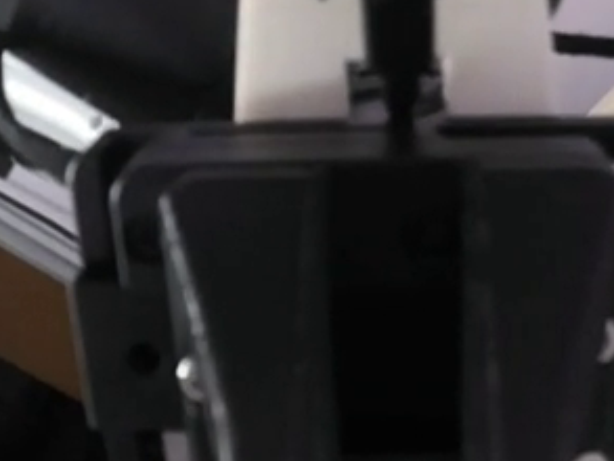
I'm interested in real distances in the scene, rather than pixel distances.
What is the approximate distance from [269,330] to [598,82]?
73.6 centimetres

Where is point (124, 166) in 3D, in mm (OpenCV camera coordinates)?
(-28, -10, 167)

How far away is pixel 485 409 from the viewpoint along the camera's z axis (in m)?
0.110

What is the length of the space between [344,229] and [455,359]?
26 millimetres

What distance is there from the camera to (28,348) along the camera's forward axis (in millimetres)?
1265

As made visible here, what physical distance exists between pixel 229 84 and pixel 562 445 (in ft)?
0.442

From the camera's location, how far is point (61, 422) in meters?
2.423

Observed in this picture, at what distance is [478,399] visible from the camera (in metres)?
0.112

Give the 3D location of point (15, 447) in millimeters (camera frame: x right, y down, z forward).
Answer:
(-685, 503, 2440)

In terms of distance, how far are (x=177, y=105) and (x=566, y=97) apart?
2.116 feet

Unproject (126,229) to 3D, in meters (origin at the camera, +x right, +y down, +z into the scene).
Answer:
(-0.027, 0.000, 0.157)

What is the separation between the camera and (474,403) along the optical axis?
4.39 inches

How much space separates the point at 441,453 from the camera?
158 millimetres

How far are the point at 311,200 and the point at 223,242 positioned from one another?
1.3 cm

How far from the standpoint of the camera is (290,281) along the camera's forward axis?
0.124 meters

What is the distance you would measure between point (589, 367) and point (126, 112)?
14.3 centimetres

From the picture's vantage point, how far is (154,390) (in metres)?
0.171

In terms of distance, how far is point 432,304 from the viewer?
15.0 cm
